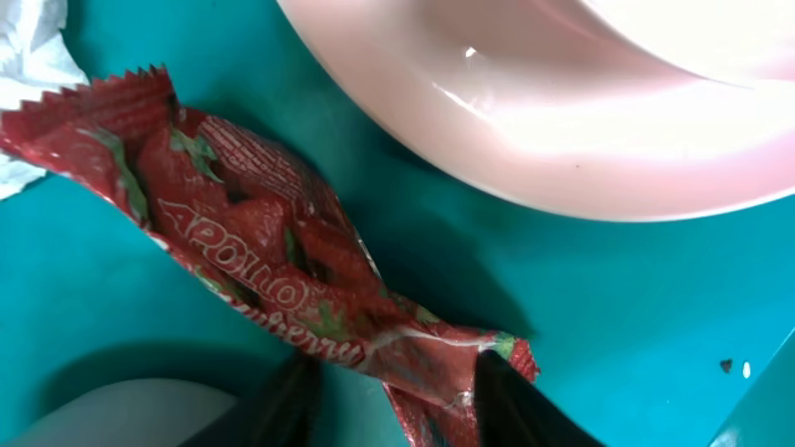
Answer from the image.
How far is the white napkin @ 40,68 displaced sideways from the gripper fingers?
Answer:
8.3 cm to the left
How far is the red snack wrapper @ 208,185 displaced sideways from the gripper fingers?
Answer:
3.6 cm to the left
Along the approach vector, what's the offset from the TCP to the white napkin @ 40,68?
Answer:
2.9 cm
